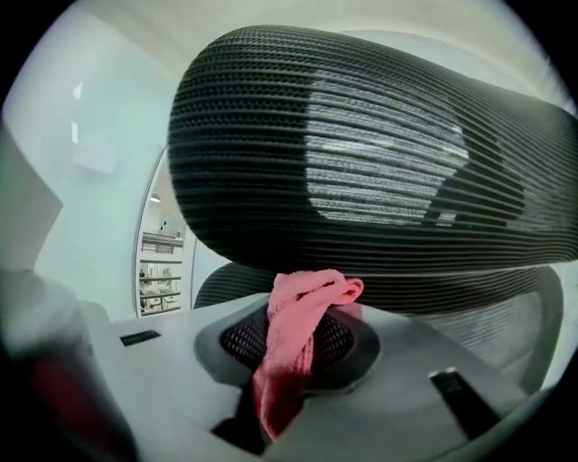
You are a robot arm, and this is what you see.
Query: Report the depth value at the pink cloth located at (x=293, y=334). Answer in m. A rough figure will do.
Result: about 0.07m
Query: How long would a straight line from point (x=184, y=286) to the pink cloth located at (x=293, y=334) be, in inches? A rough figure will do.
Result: about 14in
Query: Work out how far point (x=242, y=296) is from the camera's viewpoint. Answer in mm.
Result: about 129mm
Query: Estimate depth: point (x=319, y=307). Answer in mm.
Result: about 70mm
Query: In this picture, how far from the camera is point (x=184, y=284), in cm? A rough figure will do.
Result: about 28cm
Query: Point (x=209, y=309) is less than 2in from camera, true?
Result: no
